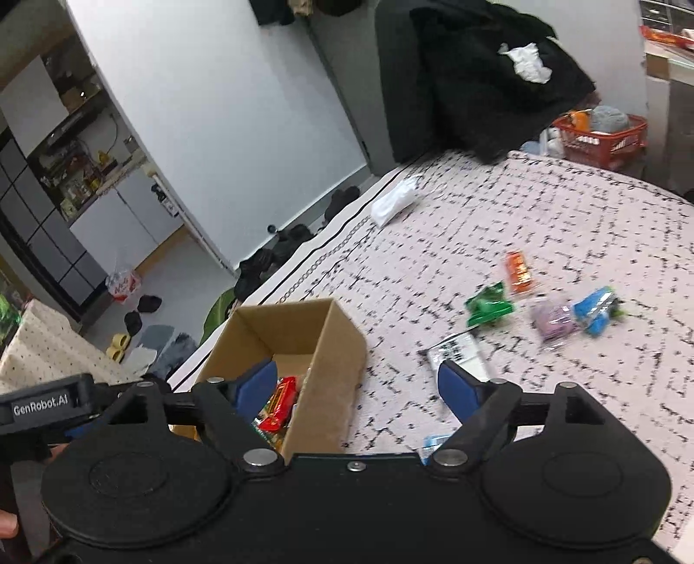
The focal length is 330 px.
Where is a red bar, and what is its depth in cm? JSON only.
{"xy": [278, 406], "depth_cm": 31.9}
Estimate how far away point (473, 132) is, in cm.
50.5
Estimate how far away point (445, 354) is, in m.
0.31
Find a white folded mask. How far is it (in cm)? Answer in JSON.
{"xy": [393, 202], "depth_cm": 51.8}
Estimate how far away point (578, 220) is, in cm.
37.2
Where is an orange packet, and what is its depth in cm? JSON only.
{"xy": [518, 271], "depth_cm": 34.2}
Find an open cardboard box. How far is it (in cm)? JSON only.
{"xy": [343, 347], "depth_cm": 32.2}
